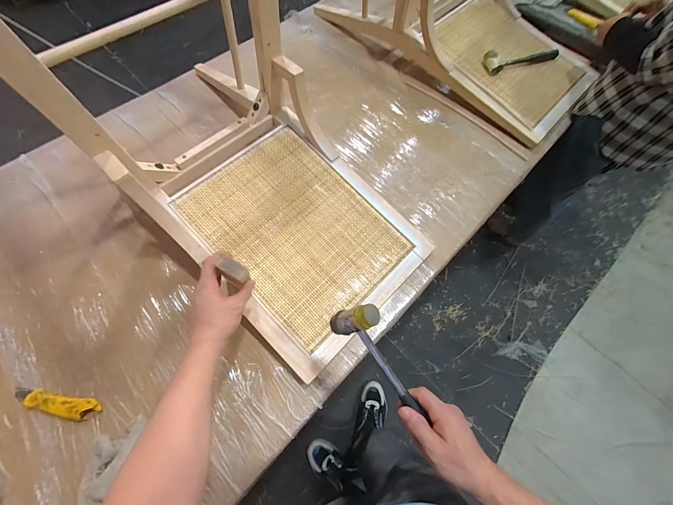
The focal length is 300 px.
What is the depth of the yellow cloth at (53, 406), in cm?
56.0
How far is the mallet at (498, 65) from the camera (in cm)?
93.2
